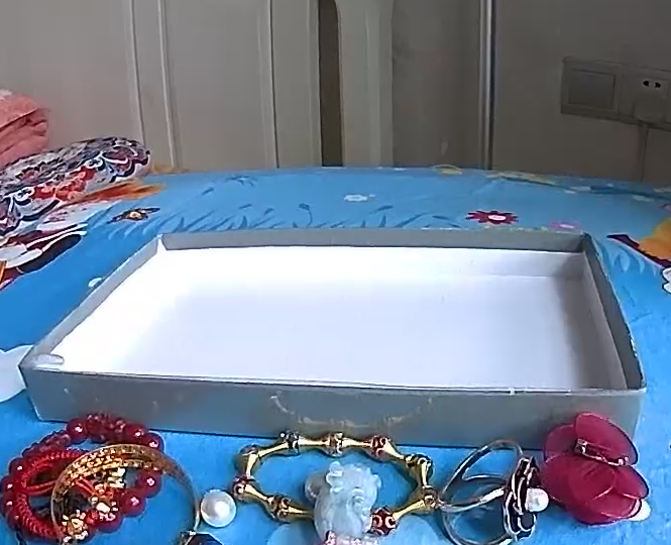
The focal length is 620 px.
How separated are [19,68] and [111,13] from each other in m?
0.363

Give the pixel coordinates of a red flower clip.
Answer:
(593, 469)

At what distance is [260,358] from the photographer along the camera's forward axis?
13.01 inches

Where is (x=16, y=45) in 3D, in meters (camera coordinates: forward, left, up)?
(1.313, 0.794, 0.573)

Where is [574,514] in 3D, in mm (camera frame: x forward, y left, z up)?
(199, -84, -86)

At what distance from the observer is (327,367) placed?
316 mm

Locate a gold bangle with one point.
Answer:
(129,510)

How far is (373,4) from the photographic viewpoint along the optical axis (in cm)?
89.0

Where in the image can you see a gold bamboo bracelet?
[418,498]

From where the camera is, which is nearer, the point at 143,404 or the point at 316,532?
the point at 316,532

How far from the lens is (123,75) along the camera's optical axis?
118.9cm

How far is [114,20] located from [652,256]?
1.128 meters

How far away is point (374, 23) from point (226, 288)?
0.647 meters

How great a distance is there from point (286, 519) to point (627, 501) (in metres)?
0.127

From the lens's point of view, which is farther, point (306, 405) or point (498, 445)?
point (306, 405)

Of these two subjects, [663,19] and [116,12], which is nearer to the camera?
[663,19]

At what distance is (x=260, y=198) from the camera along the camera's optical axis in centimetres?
59.3

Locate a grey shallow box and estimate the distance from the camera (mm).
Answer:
[341, 409], 253 mm

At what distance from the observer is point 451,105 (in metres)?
0.958

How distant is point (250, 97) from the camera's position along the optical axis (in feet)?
3.517

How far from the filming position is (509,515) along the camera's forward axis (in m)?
0.195
